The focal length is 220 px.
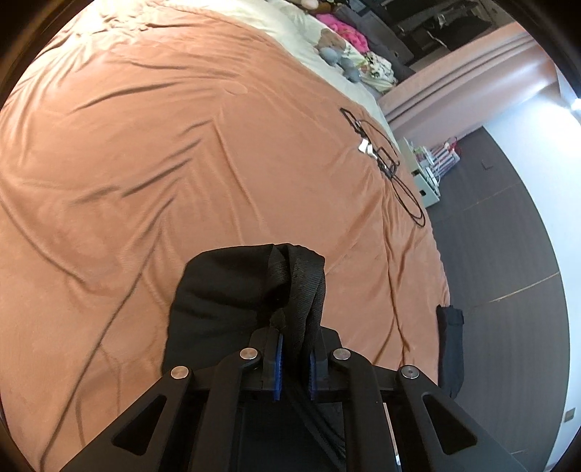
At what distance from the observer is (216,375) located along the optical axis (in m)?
0.063

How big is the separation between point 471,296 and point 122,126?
164.9 centimetres

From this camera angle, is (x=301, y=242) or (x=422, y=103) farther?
(x=422, y=103)

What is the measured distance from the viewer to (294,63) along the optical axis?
1.636 ft

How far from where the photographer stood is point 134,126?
0.573ft

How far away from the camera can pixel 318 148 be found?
0.372 m

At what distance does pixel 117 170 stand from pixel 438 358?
27.59 inches

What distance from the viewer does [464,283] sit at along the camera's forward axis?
1.106 metres

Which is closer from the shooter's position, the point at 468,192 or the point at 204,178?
the point at 204,178

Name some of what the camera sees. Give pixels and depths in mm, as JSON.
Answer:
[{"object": "bedspread", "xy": [182, 145], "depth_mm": 208}, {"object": "small white plug", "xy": [364, 146], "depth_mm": 511}]

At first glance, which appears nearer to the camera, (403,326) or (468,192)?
(403,326)

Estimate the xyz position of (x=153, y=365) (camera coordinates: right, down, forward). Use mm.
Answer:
(-104, 87, 129)

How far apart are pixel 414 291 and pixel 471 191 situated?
1335 millimetres

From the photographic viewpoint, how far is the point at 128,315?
13.1 cm

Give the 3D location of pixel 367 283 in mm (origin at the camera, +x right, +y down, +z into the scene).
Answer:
(118, 51, 329)

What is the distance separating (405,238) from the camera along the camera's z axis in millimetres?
467

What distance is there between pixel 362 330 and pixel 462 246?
4.516 ft

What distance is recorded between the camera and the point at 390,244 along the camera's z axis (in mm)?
419
